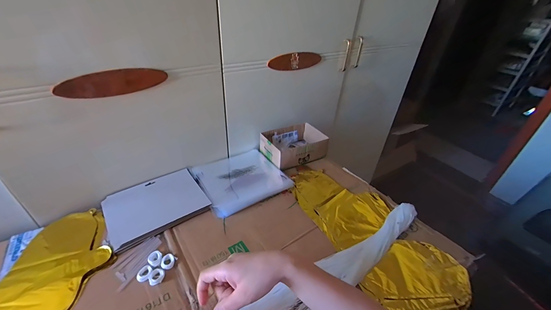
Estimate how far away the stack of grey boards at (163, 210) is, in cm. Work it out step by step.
Edges: (107, 241), (204, 192)
Actual span ≈ 25.9 cm
Span in the image = √((204 − 107)² + (241 − 192)²) = 109 px
Focal length ≈ 240 px
Distance = focal length × actual span / span in the image = 240 × 25.9 / 109 = 57.0 cm
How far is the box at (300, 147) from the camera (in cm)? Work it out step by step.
Edges: (262, 153), (328, 137)
Actual span ≈ 22.1 cm
Span in the image = √((328 − 262)² + (153 − 137)²) = 68 px
Distance = focal length × actual span / span in the image = 240 × 22.1 / 68 = 78.0 cm
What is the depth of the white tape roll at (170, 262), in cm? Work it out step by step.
Edges: (172, 254), (163, 269)
Actual span ≈ 3.3 cm
Span in the image = √((172 − 163)² + (269 − 254)²) = 17 px
Distance = focal length × actual span / span in the image = 240 × 3.3 / 17 = 46.6 cm
